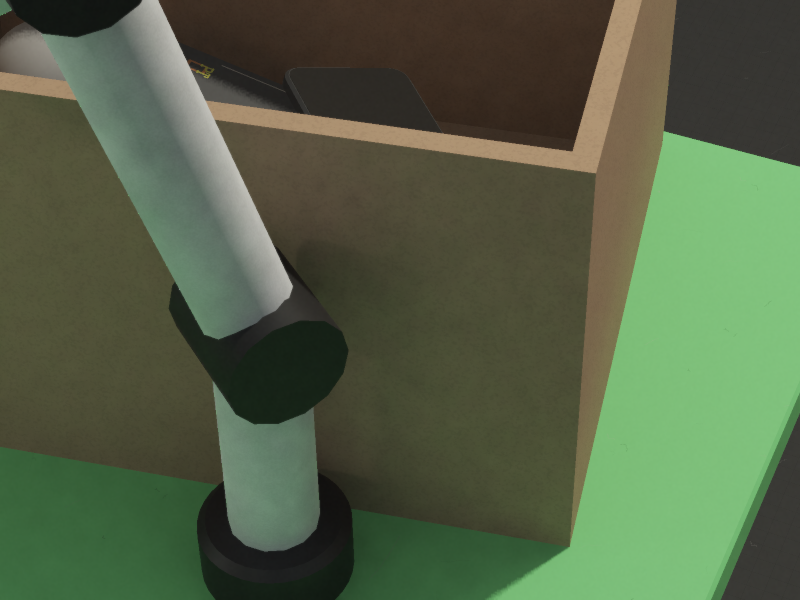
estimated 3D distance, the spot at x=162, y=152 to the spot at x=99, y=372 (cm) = 23.3
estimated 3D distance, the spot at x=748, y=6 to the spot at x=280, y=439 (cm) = 216.1
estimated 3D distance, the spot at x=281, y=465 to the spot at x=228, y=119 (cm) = 14.7
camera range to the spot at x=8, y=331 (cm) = 88.5
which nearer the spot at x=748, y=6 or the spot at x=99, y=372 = spot at x=99, y=372
